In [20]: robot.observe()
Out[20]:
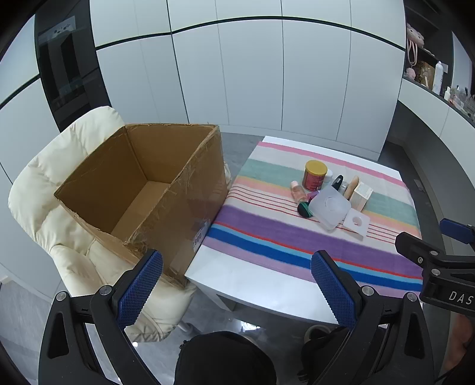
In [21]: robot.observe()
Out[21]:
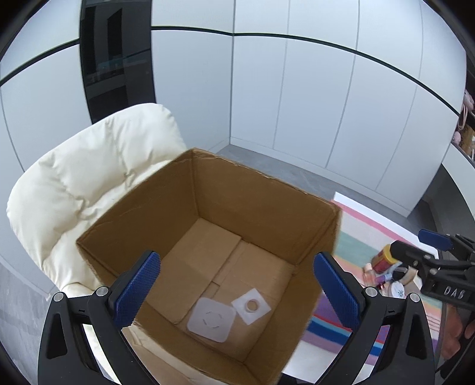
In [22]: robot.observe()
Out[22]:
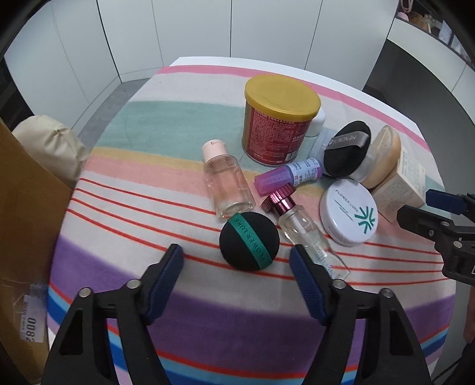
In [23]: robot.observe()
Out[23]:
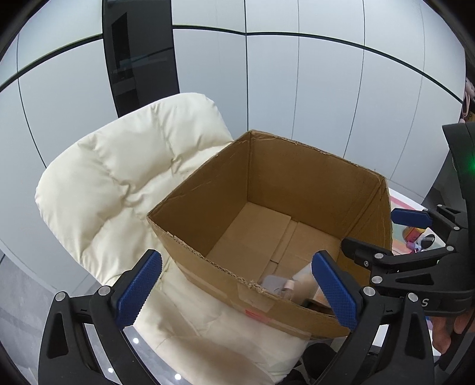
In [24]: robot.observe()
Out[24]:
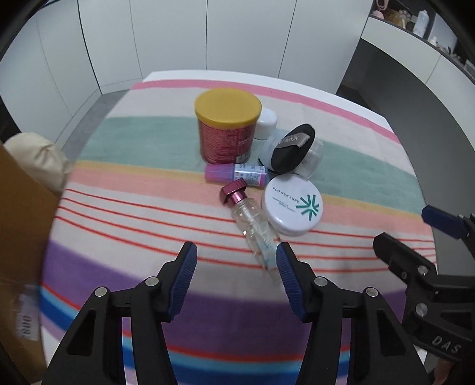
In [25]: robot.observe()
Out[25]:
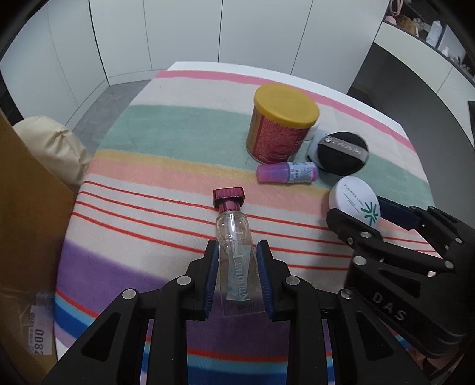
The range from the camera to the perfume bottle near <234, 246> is 11.2 cm.
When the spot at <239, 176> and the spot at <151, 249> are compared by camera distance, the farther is the spot at <239, 176>.
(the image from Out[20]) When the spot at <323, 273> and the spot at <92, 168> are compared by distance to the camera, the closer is the spot at <323, 273>.
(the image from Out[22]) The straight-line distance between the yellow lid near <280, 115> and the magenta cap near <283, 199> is 5.6 cm.
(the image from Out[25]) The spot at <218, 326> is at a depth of 10.5 cm.
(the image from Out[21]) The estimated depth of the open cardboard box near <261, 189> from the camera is 31.1 cm.
